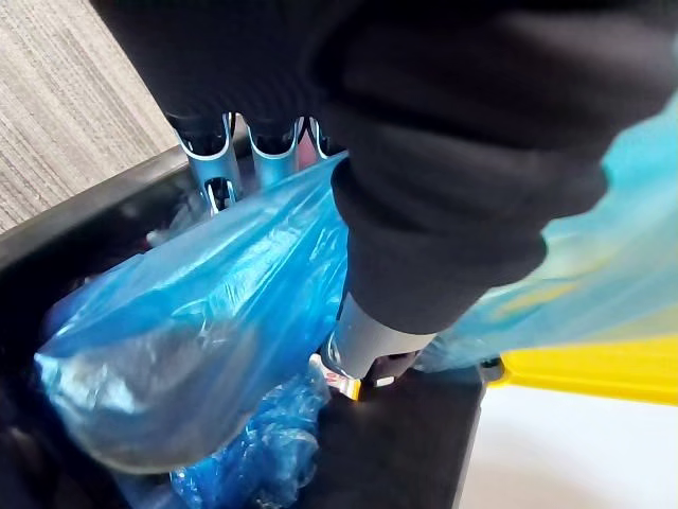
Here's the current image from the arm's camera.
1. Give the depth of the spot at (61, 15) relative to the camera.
Around 42.4 cm.
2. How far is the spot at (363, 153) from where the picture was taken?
Around 7.6 cm.
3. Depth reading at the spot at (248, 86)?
Around 7.8 cm.
